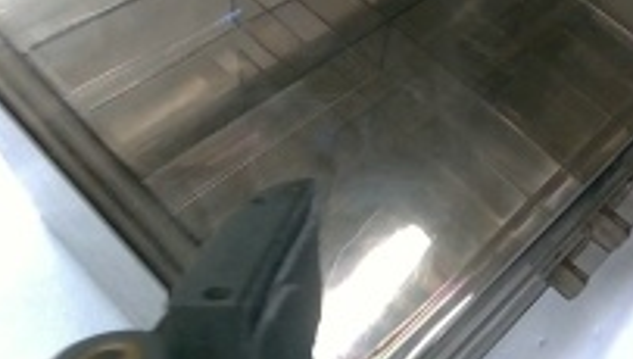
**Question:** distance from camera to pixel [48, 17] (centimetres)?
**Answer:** 17.9 centimeters

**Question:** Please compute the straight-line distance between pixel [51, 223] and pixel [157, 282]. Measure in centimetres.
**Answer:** 11.4 centimeters

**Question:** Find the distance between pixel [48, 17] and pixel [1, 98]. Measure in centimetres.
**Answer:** 5.2 centimeters

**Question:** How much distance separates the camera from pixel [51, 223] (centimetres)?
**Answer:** 21.7 centimeters

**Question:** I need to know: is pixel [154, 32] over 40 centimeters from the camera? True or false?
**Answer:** false

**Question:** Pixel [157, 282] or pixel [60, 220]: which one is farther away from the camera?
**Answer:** pixel [60, 220]

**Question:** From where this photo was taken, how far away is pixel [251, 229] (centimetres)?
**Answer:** 8.9 centimeters

